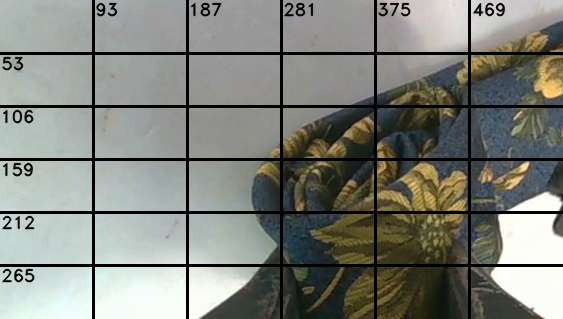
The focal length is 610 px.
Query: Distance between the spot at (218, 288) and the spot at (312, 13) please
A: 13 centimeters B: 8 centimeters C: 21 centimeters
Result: B: 8 centimeters
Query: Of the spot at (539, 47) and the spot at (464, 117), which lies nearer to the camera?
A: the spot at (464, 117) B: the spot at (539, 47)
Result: A: the spot at (464, 117)
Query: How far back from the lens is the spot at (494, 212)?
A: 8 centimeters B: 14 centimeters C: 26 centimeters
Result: B: 14 centimeters
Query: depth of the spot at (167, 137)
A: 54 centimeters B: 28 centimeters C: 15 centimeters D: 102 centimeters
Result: C: 15 centimeters
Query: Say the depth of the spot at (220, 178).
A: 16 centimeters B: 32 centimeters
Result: A: 16 centimeters
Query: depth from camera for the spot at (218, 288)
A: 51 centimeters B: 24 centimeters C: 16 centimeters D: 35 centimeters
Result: C: 16 centimeters
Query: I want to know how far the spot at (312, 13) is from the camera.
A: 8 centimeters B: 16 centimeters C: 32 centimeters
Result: B: 16 centimeters
